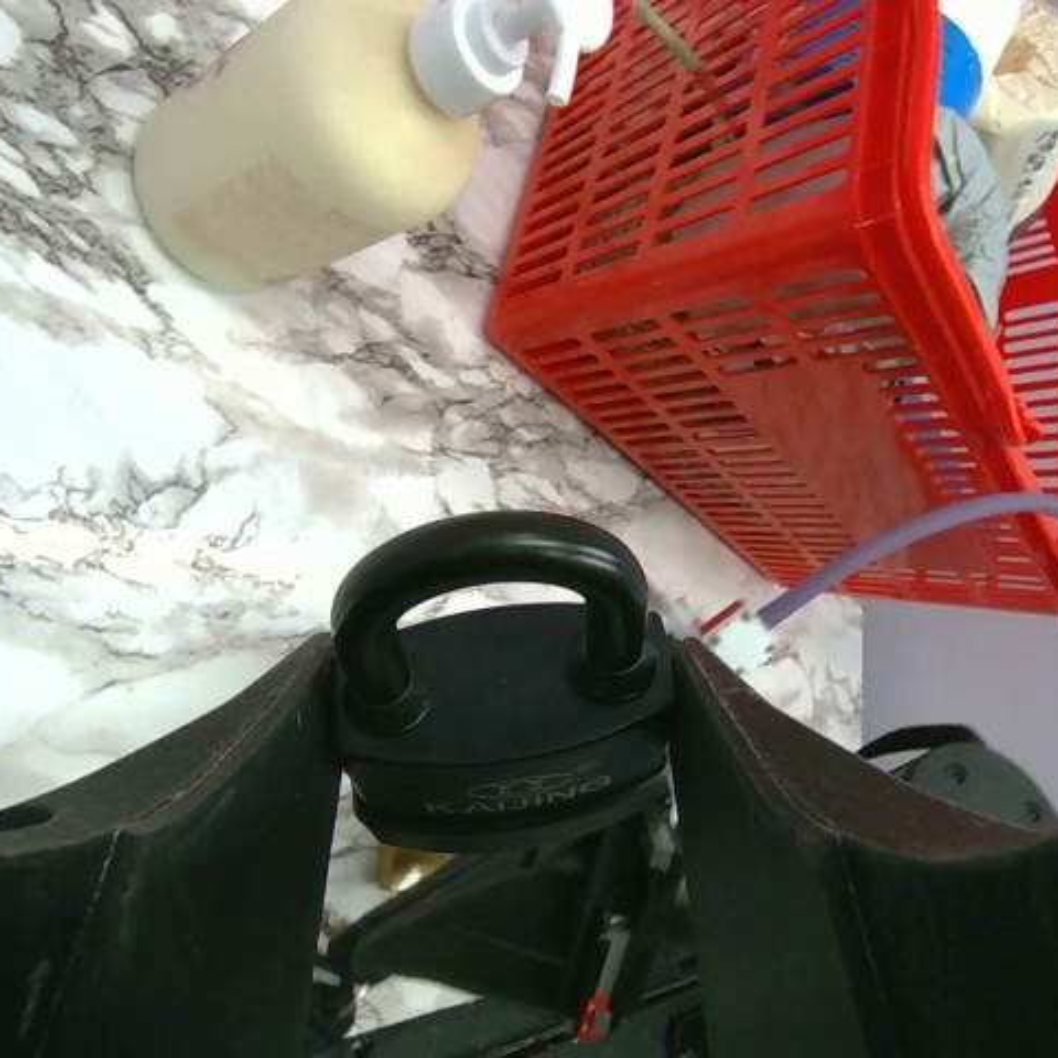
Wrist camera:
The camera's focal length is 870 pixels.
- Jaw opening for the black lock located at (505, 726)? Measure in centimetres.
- 4.9 cm.
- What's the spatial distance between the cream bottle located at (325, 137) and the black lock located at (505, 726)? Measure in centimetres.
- 21.1 cm.
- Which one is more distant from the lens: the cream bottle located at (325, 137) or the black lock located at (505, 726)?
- The cream bottle.
